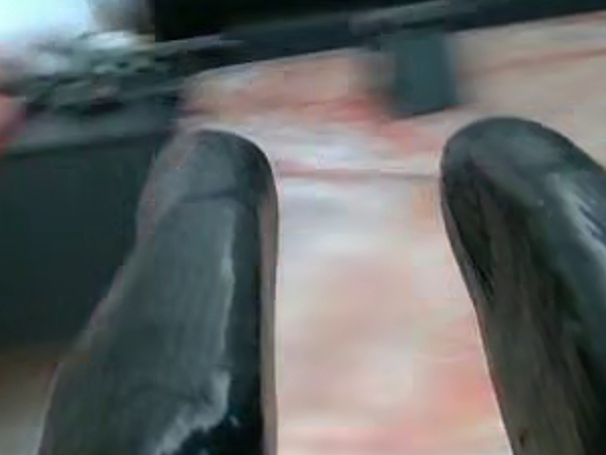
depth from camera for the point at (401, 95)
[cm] 61.4
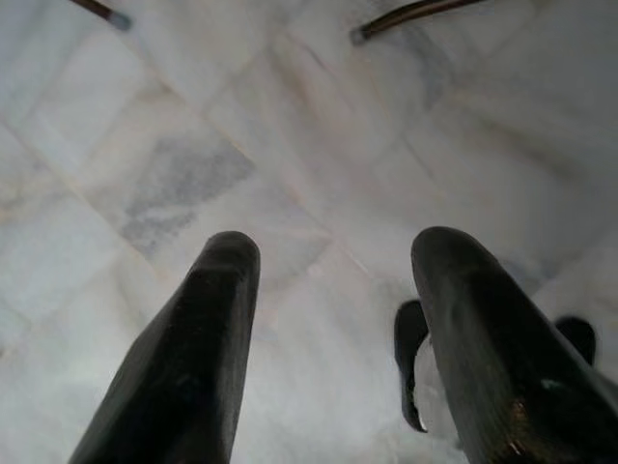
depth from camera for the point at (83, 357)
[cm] 68.9
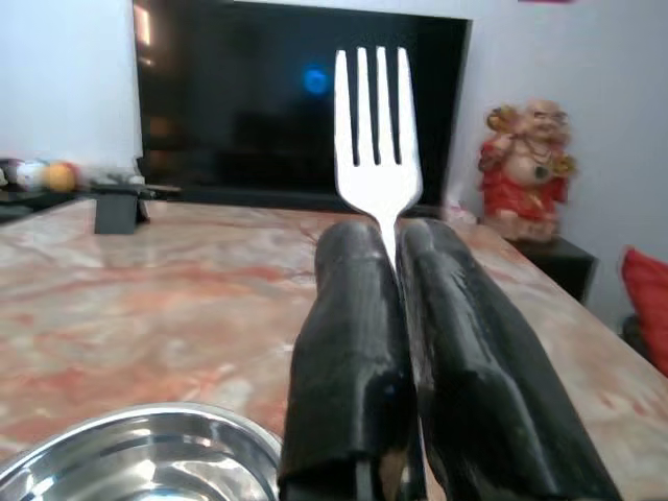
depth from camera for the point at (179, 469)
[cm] 22.6
